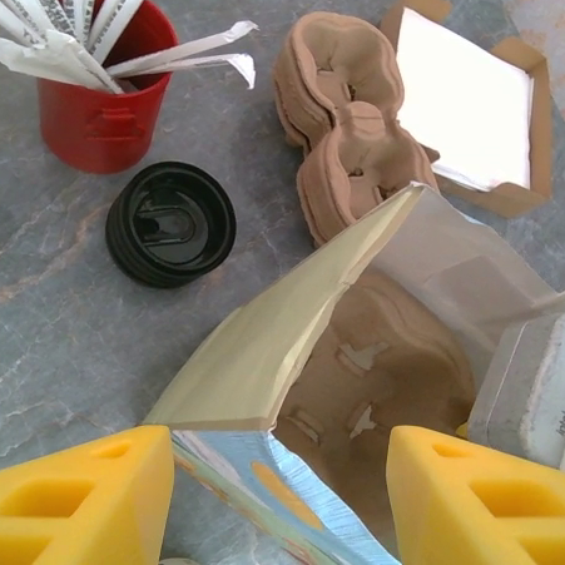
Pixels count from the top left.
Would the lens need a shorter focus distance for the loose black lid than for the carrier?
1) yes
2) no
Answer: 2
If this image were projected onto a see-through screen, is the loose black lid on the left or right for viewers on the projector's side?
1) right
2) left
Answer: 2
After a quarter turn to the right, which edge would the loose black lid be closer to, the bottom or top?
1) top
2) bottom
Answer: 1
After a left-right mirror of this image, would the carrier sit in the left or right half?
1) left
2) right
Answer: 1
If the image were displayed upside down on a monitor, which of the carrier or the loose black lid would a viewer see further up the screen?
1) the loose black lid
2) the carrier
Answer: 2
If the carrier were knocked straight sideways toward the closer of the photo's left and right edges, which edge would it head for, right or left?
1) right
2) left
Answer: 1
